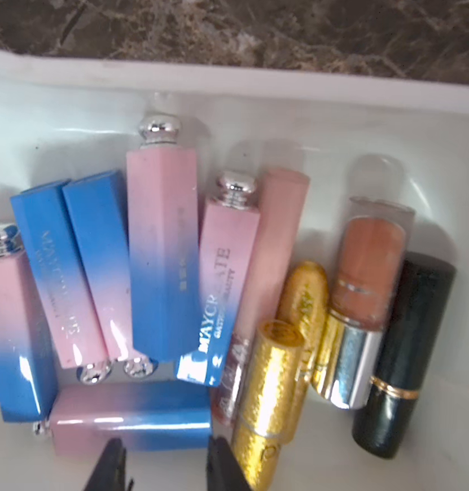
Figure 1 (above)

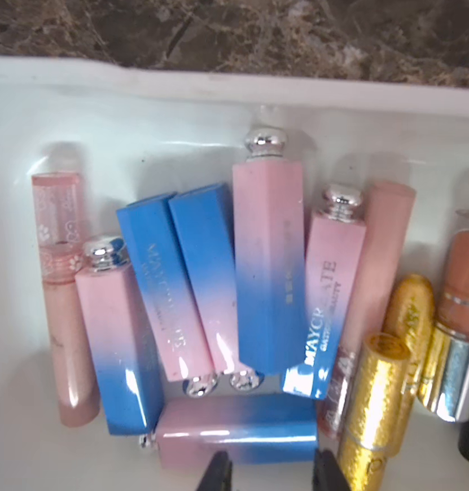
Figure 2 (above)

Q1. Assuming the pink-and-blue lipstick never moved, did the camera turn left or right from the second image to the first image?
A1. right

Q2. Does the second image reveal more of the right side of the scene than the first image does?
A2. no

